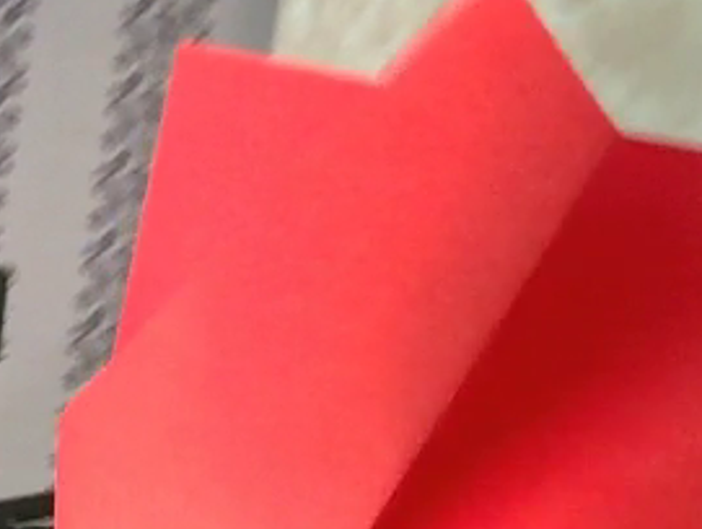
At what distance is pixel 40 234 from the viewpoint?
0.683 m

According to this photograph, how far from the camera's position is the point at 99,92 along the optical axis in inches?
27.25

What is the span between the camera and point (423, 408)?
9.6 centimetres

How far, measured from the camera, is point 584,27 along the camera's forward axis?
410 mm

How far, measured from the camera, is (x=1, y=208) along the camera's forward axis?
67.1 cm

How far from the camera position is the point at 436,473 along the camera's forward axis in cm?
9.9

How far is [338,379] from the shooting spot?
10.1cm

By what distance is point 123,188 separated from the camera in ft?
2.308

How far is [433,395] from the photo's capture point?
0.095m
